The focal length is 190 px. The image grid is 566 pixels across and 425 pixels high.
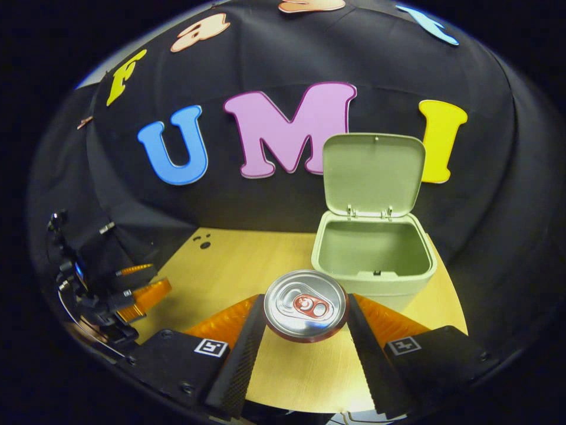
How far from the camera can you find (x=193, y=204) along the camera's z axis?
0.744m

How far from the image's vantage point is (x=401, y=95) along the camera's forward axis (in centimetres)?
30.8

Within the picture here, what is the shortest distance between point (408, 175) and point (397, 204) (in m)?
0.080

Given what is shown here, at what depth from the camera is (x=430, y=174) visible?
0.425 m

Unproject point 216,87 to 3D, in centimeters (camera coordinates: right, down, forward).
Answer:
(-20.1, -39.6, 39.2)

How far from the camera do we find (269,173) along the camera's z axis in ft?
1.845

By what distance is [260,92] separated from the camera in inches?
15.45

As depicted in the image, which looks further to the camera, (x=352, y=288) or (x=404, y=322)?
(x=352, y=288)

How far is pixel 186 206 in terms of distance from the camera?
2.514 feet

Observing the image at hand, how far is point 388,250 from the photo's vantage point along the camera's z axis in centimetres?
43.9

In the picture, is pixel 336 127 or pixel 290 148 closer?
pixel 336 127

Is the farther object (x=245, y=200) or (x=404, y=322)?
(x=245, y=200)

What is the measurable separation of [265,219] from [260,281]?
0.933ft

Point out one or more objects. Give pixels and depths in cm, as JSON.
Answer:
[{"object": "can", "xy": [305, 305], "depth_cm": 11.6}, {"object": "bin", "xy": [374, 260], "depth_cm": 48.4}]

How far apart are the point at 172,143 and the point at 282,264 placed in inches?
24.27

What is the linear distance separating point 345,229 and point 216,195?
491 millimetres

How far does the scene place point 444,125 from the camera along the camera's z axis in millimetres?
305

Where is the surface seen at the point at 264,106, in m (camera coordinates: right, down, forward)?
(-0.057, -0.311, 0.417)
